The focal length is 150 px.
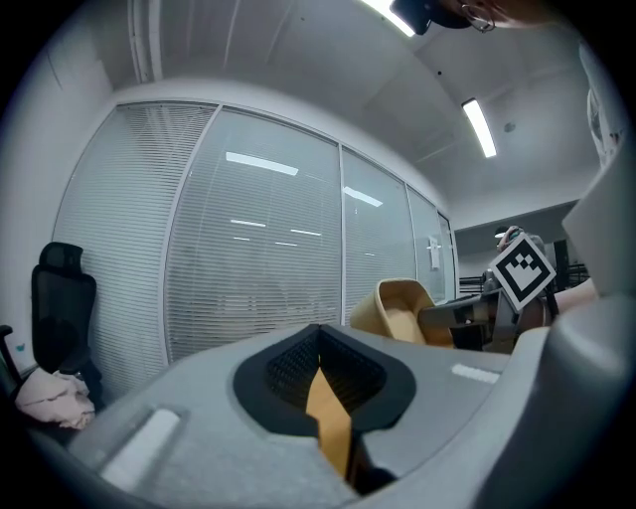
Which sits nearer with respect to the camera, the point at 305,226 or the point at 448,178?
the point at 305,226

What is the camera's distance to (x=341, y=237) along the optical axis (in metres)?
1.118

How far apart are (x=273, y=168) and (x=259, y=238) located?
1.676 ft

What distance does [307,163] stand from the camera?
107.8 centimetres

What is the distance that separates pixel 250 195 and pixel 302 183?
384 mm

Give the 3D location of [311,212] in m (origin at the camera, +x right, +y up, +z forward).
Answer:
(-0.042, 0.282, 1.031)

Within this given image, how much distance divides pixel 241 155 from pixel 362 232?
107.8 centimetres

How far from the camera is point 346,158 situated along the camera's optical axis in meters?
1.296

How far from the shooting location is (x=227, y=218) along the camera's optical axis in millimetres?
768

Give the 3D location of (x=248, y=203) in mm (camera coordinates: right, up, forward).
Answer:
(-415, 297, 837)

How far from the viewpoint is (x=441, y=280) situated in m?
1.995

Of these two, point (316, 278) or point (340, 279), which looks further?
point (340, 279)

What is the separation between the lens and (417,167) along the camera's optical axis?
214.8 centimetres

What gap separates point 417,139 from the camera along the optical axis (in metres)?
2.126

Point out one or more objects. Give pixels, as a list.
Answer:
- container (397, 306)

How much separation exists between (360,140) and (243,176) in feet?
4.605

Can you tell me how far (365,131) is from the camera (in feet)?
5.112

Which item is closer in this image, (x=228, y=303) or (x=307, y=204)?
(x=228, y=303)
